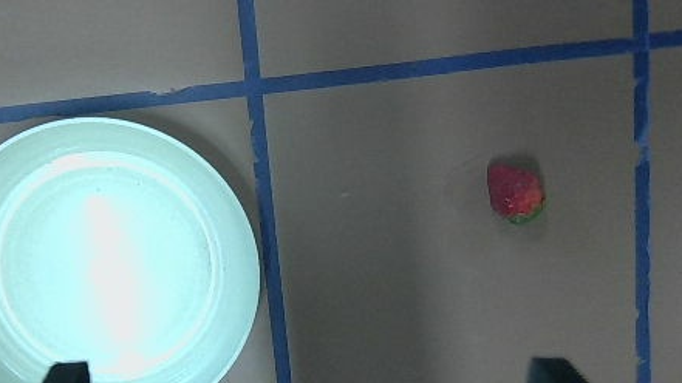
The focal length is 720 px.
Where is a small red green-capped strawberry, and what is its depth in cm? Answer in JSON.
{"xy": [515, 190], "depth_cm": 43.0}
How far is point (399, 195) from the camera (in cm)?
45.9
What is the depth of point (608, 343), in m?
0.479
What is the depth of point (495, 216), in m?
0.462
